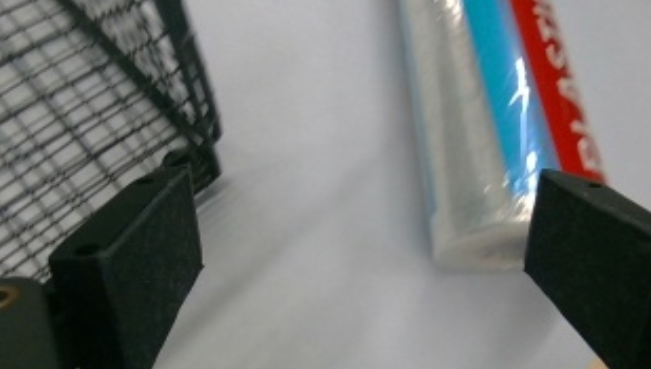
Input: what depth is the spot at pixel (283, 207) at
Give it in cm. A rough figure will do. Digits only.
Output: 19
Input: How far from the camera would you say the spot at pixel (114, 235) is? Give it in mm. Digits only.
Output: 74
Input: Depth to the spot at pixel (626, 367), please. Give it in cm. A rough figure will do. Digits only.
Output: 7
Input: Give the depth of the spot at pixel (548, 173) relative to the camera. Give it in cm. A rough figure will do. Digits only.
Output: 10
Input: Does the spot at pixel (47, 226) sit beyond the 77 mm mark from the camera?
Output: yes
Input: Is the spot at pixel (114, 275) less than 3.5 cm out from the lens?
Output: no
